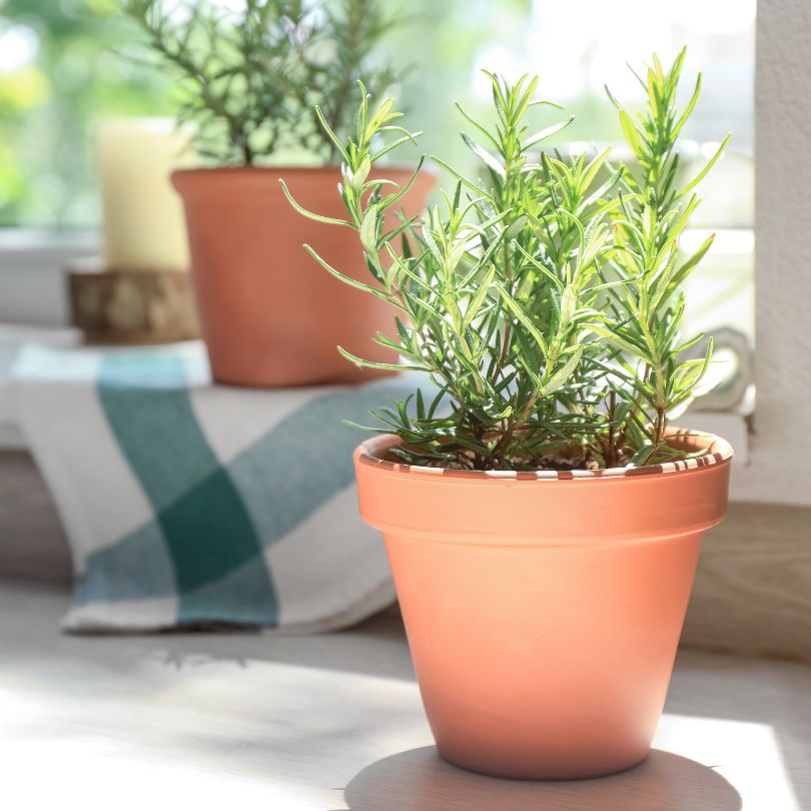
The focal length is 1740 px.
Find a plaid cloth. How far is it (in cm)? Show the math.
Pixel: (199, 491)
Opposite edges: (13, 403), (388, 578)
Size in pixels = sqrt((388 - 13)^2 + (578 - 403)^2) = 414 px
Actual size: about 20.0 cm
Distance = focal length * actual size / size in pixels = 1740 * 20.0 / 414 = 84.1 cm
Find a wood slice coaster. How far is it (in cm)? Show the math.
Pixel: (131, 304)
Opposite edges: (69, 293), (197, 317)
Size in pixels = sqrt((197 - 69)^2 + (317 - 293)^2) = 130 px
Actual size: about 7.8 cm
Distance = focal length * actual size / size in pixels = 1740 * 7.8 / 130 = 104.4 cm
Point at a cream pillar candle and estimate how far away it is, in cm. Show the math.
Pixel: (143, 192)
Opposite edges: (141, 118), (145, 268)
Size in pixels = sqrt((145 - 141)^2 + (268 - 118)^2) = 150 px
Actual size: about 9.3 cm
Distance = focal length * actual size / size in pixels = 1740 * 9.3 / 150 = 107.9 cm
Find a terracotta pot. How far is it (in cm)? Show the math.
Pixel: (544, 600)
Opposite edges: (445, 756), (679, 432)
Size in pixels = sqrt((679 - 445)^2 + (756 - 432)^2) = 400 px
Actual size: about 14.3 cm
Distance = focal length * actual size / size in pixels = 1740 * 14.3 / 400 = 62.2 cm
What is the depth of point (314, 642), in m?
0.810
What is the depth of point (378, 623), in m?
0.841
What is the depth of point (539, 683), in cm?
62.2
